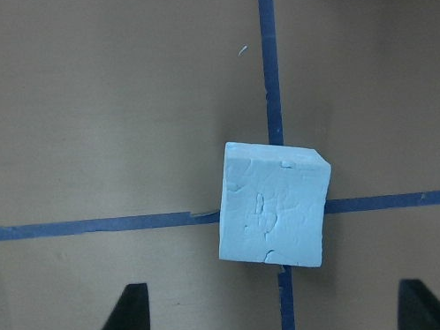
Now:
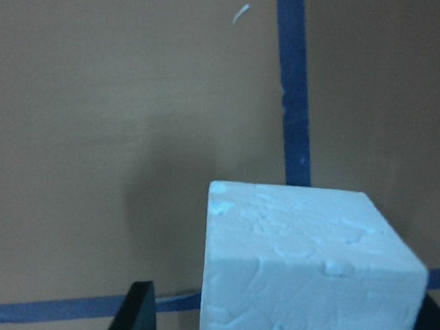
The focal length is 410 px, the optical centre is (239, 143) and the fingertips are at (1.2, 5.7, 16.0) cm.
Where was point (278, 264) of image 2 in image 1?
[259, 161]
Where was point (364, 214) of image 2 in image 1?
[308, 153]
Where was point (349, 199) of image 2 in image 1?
[303, 150]
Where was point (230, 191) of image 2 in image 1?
[237, 144]
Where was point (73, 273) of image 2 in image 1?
[149, 198]
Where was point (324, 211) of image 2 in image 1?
[287, 151]
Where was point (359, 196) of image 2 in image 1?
[310, 150]
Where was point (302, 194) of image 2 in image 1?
[277, 147]
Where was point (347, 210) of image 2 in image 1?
[300, 152]
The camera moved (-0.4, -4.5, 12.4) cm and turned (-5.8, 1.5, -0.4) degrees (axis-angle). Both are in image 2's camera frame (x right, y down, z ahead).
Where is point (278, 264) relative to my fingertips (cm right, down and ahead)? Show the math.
Match in image 1: (259, 161)
Lens distortion: small
Corrected for the turn = (259, 161) rotated by (5.8, -1.5, 0.4) degrees = (248, 120)
Shift in y = 120 − 264 = -144 px
Pixels from centre = 120 − 143 = -23 px
Depth = (focal length × move down − pixels from centre × move ahead) / shift = (410 × (-4.5) − (-23) × 12.4) / (-144) = (-1845 − (-285.2)) / (-144) = -1559.8 / (-144) = 10.8 cm
Right of the camera = (x − centre x) × depth / focal length = (278 − 239) × 10.8 / 410 = 1.0 cm
Down from the camera = (y − centre y) × depth / focal length = (264 − 143) × 10.8 / 410 = 3.2 cm
From the fingertips = (right, down, depth) − fingertips = (1.0, 3.2, 10.8) − (1.2, 5.7, 16.0) = (-0.2, -2.5, -5.2) cm
Would the fingertips close on that exact spot? no
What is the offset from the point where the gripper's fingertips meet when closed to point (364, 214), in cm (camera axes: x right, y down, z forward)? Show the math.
Match in image 1: (308, 153)
Lens distortion: small
Corrected for the turn = (308, 153) rotated by (5.8, -1.5, 0.4) degrees = (297, 112)
Shift in y = 112 − 214 = -102 px
Pixels from centre = 112 − 143 = -31 px
Depth = (focal length × move down − pixels from centre × move ahead) / shift = (410 × (-4.5) − (-31) × 12.4) / (-102) = (-1845 − (-384.4)) / (-102) = -1460.6 / (-102) = 14.3 cm
Right of the camera = (x − centre x) × depth / focal length = (364 − 239) × 14.3 / 410 = 4.4 cm
Down from the camera = (y − centre y) × depth / focal length = (214 − 143) × 14.3 / 410 = 2.5 cm
From the fingertips = (right, down, depth) − fingertips = (4.4, 2.5, 14.3) − (1.2, 5.7, 16.0) = (3.2, -3.2, -1.7) cm
Would the fingertips close on that exact spot? no
